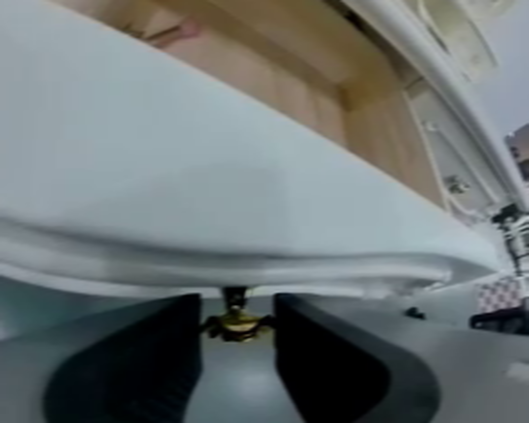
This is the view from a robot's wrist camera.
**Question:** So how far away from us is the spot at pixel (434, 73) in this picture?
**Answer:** about 0.250 meters

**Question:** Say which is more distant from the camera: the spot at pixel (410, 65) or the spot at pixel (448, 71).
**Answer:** the spot at pixel (410, 65)

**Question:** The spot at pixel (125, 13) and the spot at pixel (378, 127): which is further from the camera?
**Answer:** the spot at pixel (378, 127)

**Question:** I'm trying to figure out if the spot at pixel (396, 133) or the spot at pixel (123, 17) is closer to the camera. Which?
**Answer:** the spot at pixel (123, 17)

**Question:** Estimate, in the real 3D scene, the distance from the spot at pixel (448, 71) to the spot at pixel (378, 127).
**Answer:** about 0.102 meters

